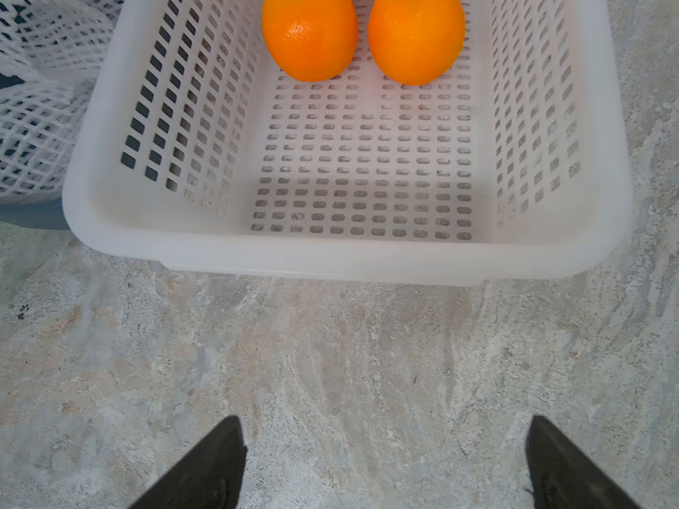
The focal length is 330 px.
### Side offset from my fingertips to the white basket at (346, 255) (inches)? Answer in JSON. Use signs: + is left.
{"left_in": 0.6}

### How far is the white basket at (346, 255) from me, looking through this camera (inches)? Answer in JSON.
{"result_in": 5.8}

